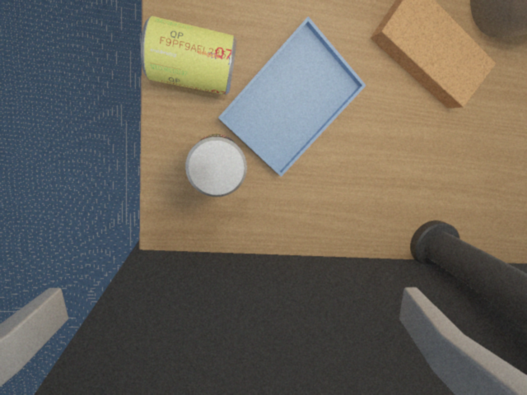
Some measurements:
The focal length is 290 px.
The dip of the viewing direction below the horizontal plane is 73 degrees.
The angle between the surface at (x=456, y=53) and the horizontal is 0 degrees.
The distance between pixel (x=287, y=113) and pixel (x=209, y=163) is 171 millimetres.
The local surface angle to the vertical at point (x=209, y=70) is 65 degrees.
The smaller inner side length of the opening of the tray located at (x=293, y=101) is 123 millimetres.
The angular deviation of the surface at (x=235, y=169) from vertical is 90 degrees.
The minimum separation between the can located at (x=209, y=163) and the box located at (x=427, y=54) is 261 millimetres.
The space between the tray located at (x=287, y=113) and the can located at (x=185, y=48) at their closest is 14 millimetres.
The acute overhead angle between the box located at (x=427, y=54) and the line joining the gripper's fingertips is 35 degrees.
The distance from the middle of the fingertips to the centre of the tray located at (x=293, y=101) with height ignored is 140 millimetres.
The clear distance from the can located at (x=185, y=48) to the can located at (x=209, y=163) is 55 millimetres.
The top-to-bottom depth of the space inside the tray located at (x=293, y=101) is 13 millimetres.
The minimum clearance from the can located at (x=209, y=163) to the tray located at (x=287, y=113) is 10 millimetres.
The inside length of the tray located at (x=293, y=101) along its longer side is 182 millimetres.
